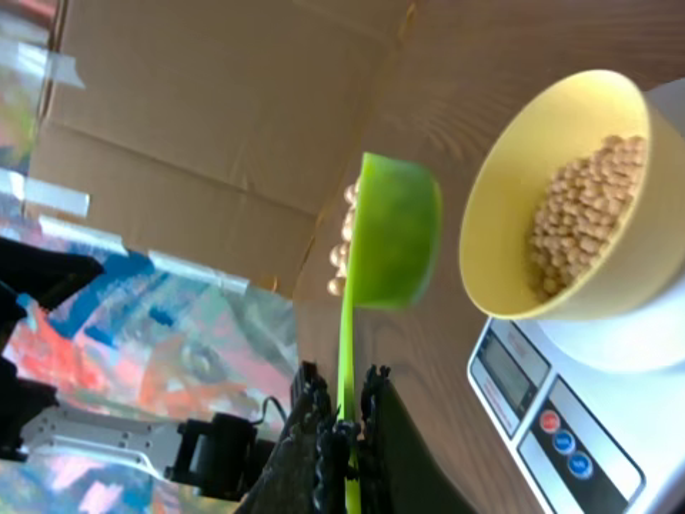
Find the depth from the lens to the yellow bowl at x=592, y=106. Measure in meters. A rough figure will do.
0.22 meters.
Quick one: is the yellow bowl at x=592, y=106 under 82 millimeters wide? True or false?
False.
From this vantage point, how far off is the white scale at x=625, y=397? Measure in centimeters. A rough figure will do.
21 centimeters.
